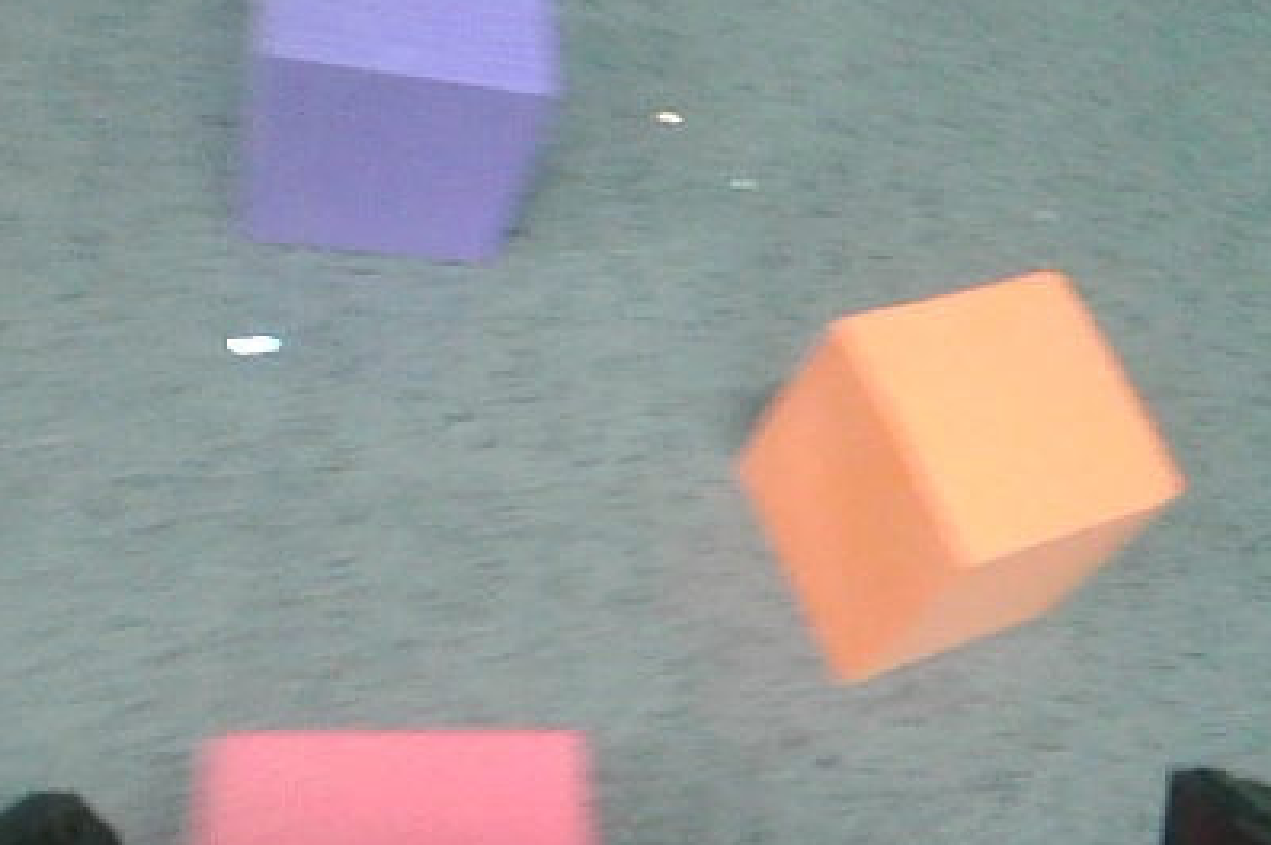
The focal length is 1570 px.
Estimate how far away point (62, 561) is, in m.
0.313
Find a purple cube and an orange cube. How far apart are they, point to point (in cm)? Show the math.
Purple cube: at (404, 27), depth ≈ 32.7 cm
Orange cube: at (962, 456), depth ≈ 31.3 cm
Offset across the image ≈ 14.4 cm
Depth offset = 32.7 - 31.3 = 1.4 cm
Straight-line distance = √(offset across the image² + depth offset²) = √(14.4² + 1.4²) = 14.5 cm
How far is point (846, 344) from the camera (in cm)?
32.1
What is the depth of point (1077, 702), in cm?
36.8
